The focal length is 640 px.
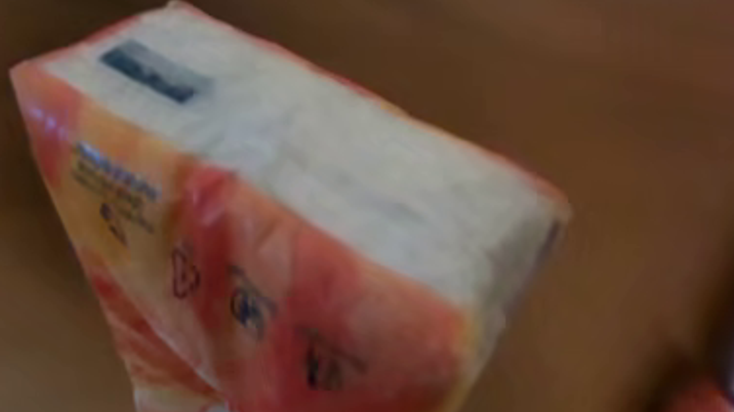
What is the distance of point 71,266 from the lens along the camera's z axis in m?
0.163

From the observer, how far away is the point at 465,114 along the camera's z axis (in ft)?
0.770

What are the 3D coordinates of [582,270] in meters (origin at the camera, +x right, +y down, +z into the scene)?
(0.086, 0.026, 0.262)

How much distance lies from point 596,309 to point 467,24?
126 millimetres

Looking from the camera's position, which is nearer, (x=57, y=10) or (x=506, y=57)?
(x=57, y=10)

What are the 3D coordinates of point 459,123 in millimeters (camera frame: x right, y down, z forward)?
(33, -29, 233)

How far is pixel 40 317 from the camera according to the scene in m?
0.158

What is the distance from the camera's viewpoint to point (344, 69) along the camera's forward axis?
0.209 m

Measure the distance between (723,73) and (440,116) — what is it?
169 millimetres

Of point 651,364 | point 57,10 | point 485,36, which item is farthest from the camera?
point 651,364

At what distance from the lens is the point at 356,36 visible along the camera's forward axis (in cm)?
21.2

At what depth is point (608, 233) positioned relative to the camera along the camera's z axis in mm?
271

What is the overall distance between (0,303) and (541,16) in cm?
21.5

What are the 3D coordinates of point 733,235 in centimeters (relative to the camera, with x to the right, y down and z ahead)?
(17.3, 1.4, 31.6)

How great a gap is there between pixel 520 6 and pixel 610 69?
52 millimetres

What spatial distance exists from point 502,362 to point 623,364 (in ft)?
0.220

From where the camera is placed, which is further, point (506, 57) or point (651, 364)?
point (651, 364)

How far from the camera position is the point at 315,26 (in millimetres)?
205

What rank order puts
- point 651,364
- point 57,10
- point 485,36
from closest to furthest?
point 57,10 < point 485,36 < point 651,364

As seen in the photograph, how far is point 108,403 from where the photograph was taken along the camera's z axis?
16.5 centimetres

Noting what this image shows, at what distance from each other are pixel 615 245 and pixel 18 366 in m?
0.228

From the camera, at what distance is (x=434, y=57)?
0.228m
